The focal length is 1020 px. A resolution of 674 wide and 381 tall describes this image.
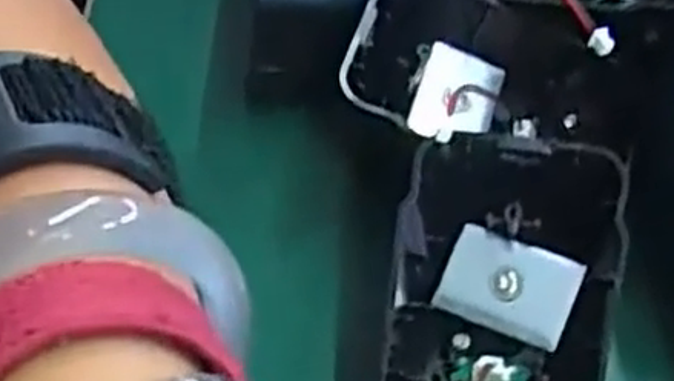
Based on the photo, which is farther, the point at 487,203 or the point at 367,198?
the point at 367,198

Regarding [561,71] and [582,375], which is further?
[561,71]

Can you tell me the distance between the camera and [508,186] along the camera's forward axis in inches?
8.40

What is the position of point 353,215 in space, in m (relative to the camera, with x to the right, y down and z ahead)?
(0.004, 0.006, 0.243)

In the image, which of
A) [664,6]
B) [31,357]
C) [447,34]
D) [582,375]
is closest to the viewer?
[31,357]

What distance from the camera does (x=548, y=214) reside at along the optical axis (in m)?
0.210

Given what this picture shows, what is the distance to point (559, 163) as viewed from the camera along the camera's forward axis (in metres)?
0.209

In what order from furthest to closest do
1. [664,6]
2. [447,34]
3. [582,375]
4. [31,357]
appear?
[447,34]
[664,6]
[582,375]
[31,357]

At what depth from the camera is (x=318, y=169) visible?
256mm

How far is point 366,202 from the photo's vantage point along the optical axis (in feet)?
0.804

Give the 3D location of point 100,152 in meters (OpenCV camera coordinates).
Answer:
(-0.040, -0.006, 0.173)

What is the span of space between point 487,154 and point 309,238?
52 mm

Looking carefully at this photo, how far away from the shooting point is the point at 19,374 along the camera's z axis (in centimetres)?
13.3

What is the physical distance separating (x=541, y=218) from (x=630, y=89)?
0.046 meters

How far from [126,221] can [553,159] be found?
9.2 centimetres

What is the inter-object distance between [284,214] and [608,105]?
0.269 ft

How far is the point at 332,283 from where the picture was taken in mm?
232

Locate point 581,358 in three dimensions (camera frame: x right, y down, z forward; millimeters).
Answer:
(48, 33, 200)

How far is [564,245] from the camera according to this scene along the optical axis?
212 mm

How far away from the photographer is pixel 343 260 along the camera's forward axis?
0.235m

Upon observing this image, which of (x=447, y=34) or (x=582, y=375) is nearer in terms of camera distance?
(x=582, y=375)

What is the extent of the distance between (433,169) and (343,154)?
46mm
